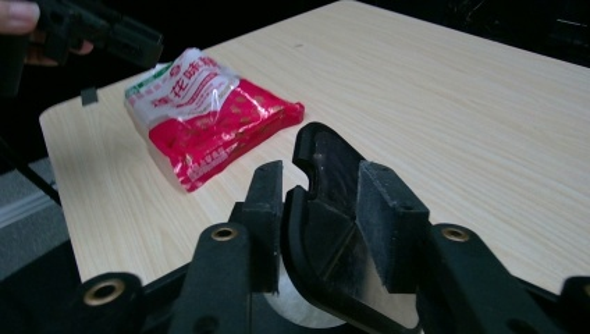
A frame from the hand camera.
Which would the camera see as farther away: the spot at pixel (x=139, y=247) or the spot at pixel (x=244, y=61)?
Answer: spot at pixel (x=244, y=61)
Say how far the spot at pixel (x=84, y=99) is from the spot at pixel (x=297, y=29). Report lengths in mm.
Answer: 360
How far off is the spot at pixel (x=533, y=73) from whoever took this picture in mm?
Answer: 393
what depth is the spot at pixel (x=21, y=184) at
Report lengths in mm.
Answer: 1170
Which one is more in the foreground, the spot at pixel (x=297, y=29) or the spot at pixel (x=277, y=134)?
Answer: spot at pixel (x=277, y=134)
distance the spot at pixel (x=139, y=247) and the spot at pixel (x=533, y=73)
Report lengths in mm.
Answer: 503
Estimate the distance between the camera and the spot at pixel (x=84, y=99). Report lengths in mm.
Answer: 430
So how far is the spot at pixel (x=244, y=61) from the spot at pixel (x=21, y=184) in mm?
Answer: 1228
